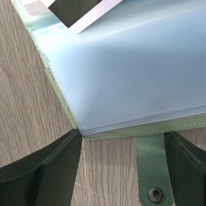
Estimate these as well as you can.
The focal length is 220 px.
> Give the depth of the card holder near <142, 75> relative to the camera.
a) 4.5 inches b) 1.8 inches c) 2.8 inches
a) 4.5 inches
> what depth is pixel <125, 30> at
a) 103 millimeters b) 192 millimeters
a) 103 millimeters
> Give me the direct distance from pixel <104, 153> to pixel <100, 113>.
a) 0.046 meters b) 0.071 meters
a) 0.046 meters
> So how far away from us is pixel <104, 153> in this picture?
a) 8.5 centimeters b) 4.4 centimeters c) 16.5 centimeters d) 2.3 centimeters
c) 16.5 centimeters
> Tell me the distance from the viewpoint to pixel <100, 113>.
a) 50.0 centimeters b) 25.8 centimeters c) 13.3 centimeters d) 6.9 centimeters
c) 13.3 centimeters
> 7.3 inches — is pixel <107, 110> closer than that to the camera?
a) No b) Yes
b) Yes
